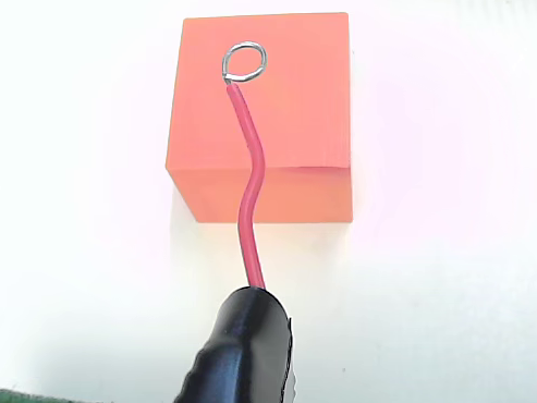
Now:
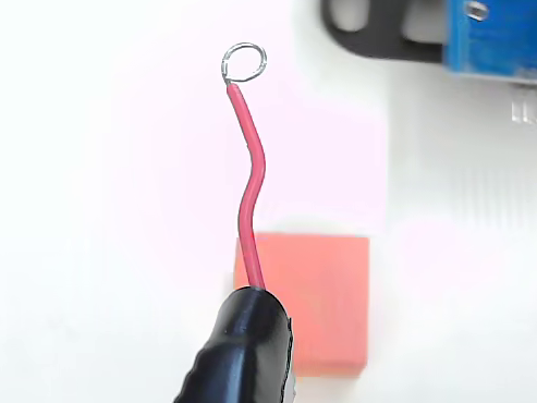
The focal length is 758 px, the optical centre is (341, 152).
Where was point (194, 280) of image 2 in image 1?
[144, 121]
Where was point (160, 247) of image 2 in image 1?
[108, 90]
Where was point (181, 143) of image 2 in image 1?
out of view
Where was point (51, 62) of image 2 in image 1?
out of view
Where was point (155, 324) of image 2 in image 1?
[96, 176]
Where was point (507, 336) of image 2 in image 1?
[536, 168]
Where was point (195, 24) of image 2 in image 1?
out of view
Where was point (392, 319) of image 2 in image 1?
[388, 151]
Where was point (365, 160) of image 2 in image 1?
out of view
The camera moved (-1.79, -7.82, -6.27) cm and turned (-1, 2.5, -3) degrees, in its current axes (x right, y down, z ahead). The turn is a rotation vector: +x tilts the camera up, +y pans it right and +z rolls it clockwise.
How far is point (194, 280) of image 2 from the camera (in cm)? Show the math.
Same point in image 1: (144, 121)
Lens distortion: too large to triangulate
Depth by eye: about 33.2 cm
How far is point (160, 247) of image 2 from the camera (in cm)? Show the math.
Same point in image 1: (108, 90)
Lens distortion: too large to triangulate
Depth by eye: about 33.8 cm
